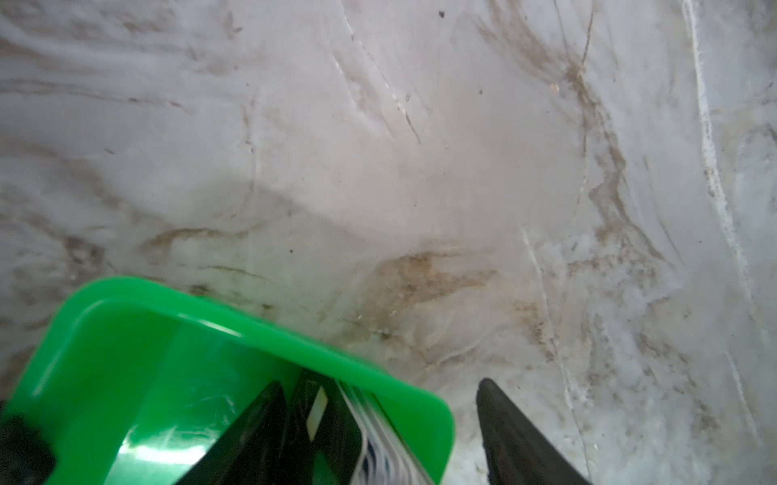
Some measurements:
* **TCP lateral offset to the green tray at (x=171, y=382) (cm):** left by 7
